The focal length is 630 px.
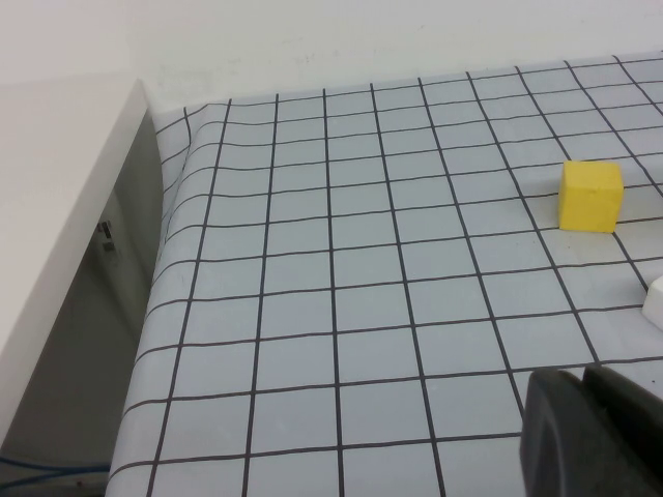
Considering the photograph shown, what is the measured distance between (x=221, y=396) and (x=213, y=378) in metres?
0.02

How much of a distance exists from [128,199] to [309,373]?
47.6 centimetres

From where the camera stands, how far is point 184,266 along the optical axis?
499 mm

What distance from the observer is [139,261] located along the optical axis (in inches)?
33.77

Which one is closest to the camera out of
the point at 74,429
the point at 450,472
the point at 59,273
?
the point at 450,472

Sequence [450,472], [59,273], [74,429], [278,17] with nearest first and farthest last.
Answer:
[450,472], [59,273], [278,17], [74,429]

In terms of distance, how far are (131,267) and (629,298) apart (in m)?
0.64

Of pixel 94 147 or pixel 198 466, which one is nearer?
pixel 198 466

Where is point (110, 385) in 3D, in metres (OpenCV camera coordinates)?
(-0.368, 0.213, 1.042)

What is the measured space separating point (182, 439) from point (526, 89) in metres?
0.52

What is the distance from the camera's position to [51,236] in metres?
0.48

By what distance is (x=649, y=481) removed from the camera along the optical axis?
80 millimetres

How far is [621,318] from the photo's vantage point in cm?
41.7

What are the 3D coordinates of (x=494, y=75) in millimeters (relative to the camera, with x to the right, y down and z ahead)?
(181, -205, 716)

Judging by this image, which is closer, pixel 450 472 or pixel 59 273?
pixel 450 472

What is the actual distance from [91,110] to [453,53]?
39.1 centimetres

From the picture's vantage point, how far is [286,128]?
666 millimetres

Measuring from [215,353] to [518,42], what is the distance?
494 millimetres

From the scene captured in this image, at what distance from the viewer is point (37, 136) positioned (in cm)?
61.7

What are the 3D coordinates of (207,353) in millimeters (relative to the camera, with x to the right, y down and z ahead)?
(-85, 66, 425)

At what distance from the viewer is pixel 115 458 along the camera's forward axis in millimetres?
375

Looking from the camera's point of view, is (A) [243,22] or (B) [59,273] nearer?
(B) [59,273]

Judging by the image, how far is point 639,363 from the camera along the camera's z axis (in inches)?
15.29
